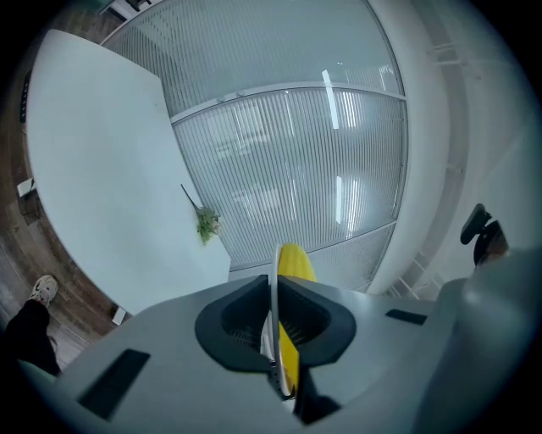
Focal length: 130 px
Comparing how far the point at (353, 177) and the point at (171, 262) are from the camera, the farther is the point at (353, 177).
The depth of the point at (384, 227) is 974mm.
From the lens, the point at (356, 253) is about 1116mm away.
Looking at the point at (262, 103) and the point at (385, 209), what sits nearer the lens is the point at (262, 103).
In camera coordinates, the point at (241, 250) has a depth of 914mm.
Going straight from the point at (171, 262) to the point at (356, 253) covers 1435mm.
